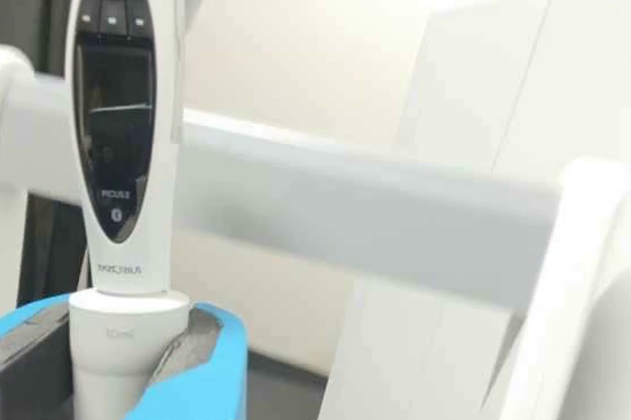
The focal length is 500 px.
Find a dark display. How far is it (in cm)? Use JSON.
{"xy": [115, 71], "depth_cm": 10.1}
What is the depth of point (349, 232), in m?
0.21
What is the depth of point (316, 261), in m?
0.21
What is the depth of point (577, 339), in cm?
19.1
